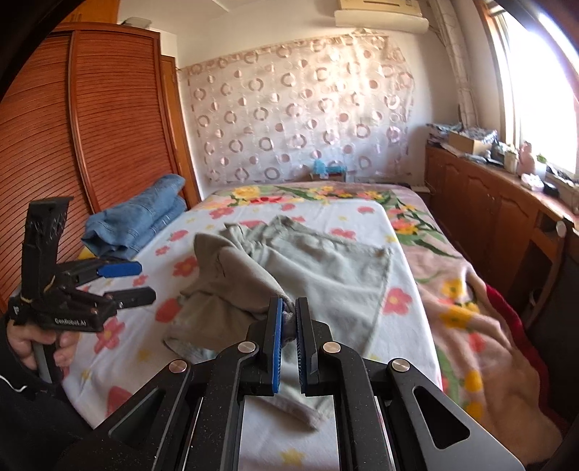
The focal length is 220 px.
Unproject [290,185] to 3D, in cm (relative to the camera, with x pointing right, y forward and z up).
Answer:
(1.1, 152.9, 44.5)

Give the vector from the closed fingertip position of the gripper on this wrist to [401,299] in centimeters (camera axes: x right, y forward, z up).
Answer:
(12.6, 10.0, -2.0)

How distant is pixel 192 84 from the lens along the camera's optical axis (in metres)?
1.69

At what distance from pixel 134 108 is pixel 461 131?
7.507 ft

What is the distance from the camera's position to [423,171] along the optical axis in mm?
1802

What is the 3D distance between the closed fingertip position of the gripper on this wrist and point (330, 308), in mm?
99

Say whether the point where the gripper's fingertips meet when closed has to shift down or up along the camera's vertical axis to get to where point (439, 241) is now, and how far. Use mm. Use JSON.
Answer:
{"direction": "up", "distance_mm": 67}

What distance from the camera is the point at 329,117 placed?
5.737 feet

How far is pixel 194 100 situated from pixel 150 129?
114.5 cm

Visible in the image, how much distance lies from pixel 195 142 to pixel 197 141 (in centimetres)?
2.1

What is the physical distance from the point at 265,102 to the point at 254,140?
1.290 feet

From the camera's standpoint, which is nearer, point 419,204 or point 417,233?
point 417,233

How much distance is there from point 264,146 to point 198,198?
0.88m

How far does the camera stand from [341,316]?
8.29 inches

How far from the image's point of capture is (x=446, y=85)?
1.28 meters

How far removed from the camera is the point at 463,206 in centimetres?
123.6

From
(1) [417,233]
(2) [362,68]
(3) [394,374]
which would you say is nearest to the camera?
(3) [394,374]

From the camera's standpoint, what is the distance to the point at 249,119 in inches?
72.86

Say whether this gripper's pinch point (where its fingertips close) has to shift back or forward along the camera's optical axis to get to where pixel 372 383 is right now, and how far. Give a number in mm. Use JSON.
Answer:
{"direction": "back", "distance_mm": 66}

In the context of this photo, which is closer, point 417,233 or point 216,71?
point 417,233

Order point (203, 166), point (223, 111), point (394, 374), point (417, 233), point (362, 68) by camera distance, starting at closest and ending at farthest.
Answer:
point (394, 374), point (417, 233), point (362, 68), point (223, 111), point (203, 166)

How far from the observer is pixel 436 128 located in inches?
55.66

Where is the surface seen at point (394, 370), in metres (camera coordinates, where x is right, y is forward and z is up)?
(0.036, 0.063, -0.041)

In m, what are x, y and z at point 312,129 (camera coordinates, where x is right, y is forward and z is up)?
(0.218, 1.836, 1.091)

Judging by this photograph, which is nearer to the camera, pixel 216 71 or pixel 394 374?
pixel 394 374

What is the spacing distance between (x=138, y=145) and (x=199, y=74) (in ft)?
4.54

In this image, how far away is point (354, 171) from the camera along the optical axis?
1.96 meters
